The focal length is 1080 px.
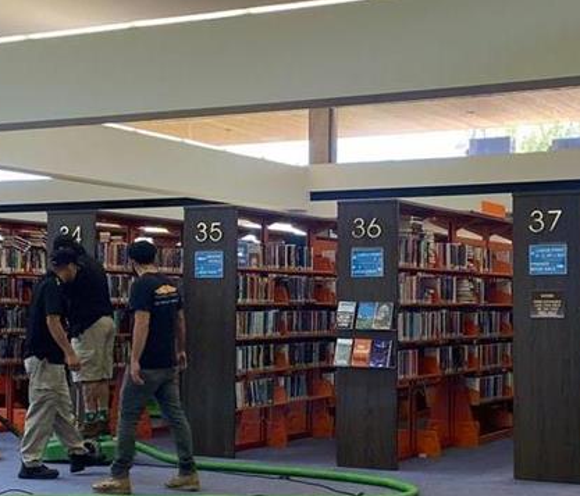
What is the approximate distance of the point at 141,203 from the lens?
1612 centimetres

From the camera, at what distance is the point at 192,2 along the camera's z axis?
5.95 m

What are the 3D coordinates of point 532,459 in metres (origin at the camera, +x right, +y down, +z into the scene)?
(1.89, 1.65, 8.30)

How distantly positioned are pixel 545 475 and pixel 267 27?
13.1ft

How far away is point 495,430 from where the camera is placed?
37.0 ft

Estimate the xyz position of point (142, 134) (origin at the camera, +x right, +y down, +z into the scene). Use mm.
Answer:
(-1629, -1262, 12137)

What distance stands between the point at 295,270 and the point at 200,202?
4493mm

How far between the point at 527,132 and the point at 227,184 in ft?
20.1

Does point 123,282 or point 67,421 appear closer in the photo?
point 67,421

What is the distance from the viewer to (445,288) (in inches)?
407

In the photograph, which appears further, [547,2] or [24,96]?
[24,96]

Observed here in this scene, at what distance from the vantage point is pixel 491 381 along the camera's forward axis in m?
11.0

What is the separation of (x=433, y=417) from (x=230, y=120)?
25.2 ft

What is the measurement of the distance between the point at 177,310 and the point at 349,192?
8321 millimetres

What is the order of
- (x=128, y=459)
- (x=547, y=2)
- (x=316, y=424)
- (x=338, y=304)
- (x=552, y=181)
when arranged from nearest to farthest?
(x=547, y=2), (x=128, y=459), (x=338, y=304), (x=316, y=424), (x=552, y=181)

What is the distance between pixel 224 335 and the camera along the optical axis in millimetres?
9620

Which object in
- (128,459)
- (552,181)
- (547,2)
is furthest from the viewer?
(552,181)

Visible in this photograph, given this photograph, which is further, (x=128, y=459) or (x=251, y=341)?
(x=251, y=341)

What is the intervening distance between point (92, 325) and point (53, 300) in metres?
0.68

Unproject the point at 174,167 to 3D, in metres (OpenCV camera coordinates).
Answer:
(-1.31, -0.92, 12.47)

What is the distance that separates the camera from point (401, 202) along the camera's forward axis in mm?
9232

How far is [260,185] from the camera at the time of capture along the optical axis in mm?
14665

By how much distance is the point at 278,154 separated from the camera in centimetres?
1820
